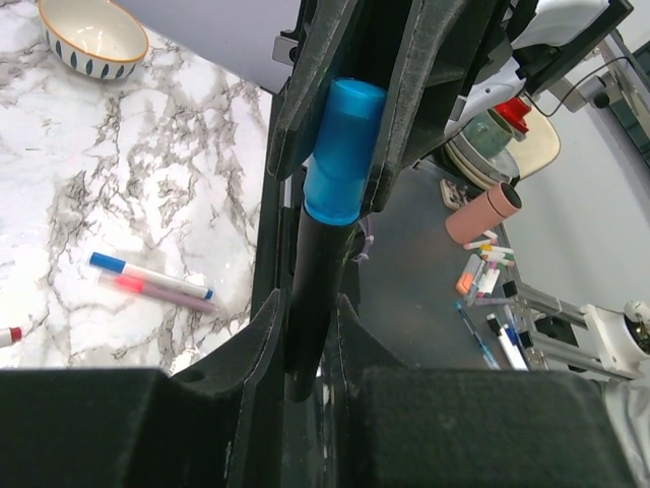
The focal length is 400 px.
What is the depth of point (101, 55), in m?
0.493
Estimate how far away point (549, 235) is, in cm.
232.0
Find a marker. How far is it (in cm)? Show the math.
Position in the image: (109, 263)
Endpoints: (90, 257), (211, 297)
Apparent size = sqrt((211 - 90)^2 + (297 - 257)^2) = 127 px
Actual size: about 12.2 cm
Depth = focal length * actual size / apparent size = 400 * 12.2 / 127 = 38.4 cm
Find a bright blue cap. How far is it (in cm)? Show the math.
Position in the image: (341, 158)
Endpoints: (326, 223), (359, 81)
Apparent size = sqrt((359 - 326)^2 + (223 - 81)^2) = 146 px
Actual size: about 3.5 cm
Depth = focal length * actual size / apparent size = 400 * 3.5 / 146 = 9.6 cm
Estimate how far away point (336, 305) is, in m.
0.122
